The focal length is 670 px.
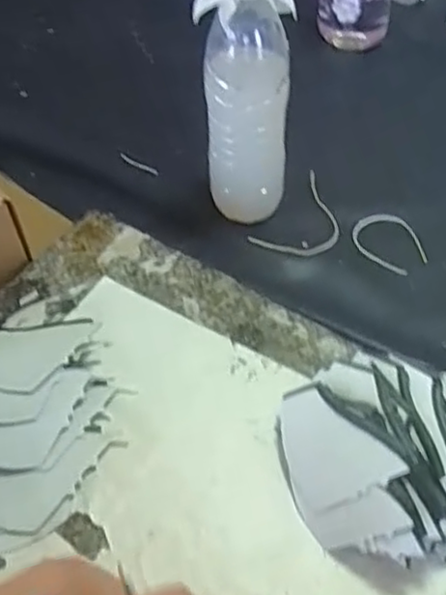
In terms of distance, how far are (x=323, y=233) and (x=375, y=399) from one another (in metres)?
0.21

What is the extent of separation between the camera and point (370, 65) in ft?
2.43

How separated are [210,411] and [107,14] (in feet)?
1.90

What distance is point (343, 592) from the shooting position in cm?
40.2

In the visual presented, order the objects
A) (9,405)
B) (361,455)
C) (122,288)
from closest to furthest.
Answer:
(361,455), (9,405), (122,288)

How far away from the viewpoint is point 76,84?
2.378 ft

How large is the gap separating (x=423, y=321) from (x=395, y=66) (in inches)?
14.00

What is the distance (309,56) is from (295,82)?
0.04 meters

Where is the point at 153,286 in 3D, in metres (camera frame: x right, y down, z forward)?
(-0.051, -0.010, 0.529)

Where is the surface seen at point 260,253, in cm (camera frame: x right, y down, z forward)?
(3.3, -3.9, 57.6)

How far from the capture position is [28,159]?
2.165ft

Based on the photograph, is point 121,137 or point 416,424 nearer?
point 416,424

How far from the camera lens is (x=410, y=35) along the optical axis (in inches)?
30.05

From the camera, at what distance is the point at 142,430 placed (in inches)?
18.13

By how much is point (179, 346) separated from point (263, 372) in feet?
0.21

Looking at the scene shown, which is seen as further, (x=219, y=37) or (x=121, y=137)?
(x=121, y=137)

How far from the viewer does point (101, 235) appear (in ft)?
1.82

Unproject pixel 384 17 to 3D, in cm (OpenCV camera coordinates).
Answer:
(18.9, -32.7, 74.1)

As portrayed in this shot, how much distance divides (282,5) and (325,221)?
0.668 ft

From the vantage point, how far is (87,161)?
655 millimetres

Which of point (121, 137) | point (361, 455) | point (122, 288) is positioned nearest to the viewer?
point (361, 455)

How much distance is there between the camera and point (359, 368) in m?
0.43

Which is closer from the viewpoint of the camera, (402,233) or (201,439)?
(201,439)
